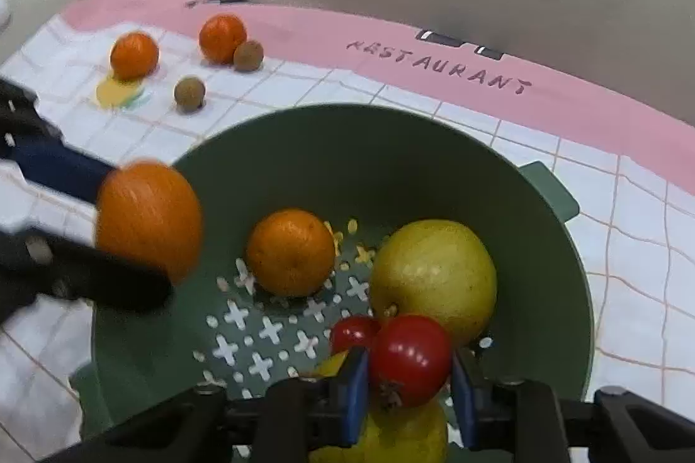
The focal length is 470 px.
- In the photo, compared with the small orange fruit @ (291, 247), is the green bowl @ (378, 168) down or up?
- Up.
- quick one: does the red tomato @ (410, 352) move right or left to get to the small orange fruit @ (291, 247)?
- Left.
- the spot where the red tomato @ (410, 352) is: what camera-relative move (left/right, up/down, forward/back) gets the green bowl @ (378, 168) there? (in centimetres)
- Right 1.7 cm, down 7.1 cm, back 10.5 cm.
- Would you say the small orange fruit @ (291, 247) is wider than 10 cm? Write 1 for yes and 0 for no.
- 0
- To end up at the small orange fruit @ (291, 247), does the red tomato @ (410, 352) have to move farther from the camera or closer to it?
- Farther.
